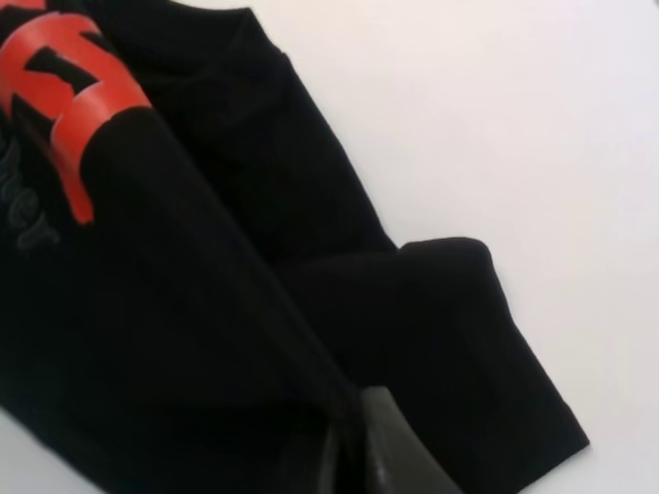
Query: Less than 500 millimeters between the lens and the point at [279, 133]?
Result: Yes
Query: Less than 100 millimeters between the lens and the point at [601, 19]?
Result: No
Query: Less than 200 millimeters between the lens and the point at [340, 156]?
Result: No
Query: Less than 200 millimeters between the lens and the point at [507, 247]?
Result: No
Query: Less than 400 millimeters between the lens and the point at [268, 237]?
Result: Yes
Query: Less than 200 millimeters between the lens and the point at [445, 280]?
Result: No
